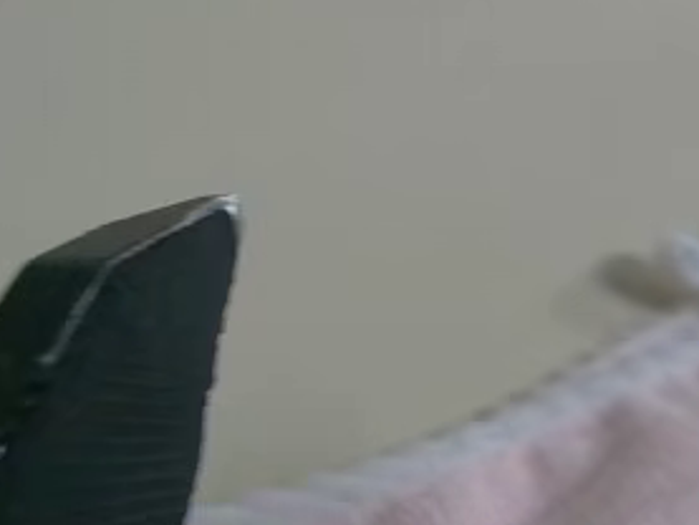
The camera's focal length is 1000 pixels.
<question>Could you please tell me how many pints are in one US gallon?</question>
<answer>Eight pints</answer>
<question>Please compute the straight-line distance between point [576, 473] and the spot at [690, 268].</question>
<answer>6.9 cm</answer>
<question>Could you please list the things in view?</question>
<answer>I can see a dark, angular gripper finger, a pinkish cloth with a pale edge, a blurry brownish and whitish object, and a plain greyish-beige background.</answer>
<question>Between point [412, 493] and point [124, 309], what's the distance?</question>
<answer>11.7 cm</answer>
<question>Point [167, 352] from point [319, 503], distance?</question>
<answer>10.1 cm</answer>
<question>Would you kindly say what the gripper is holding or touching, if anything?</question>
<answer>The gripper does not appear to be holding anything.</answer>
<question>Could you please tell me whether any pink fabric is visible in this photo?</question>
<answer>Yes, there is some pink fabric in view.</answer>
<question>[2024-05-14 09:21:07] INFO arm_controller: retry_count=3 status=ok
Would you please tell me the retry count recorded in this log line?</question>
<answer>The retry count recorded is 3.</answer>
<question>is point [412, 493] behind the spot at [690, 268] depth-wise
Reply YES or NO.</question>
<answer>NO</answer>
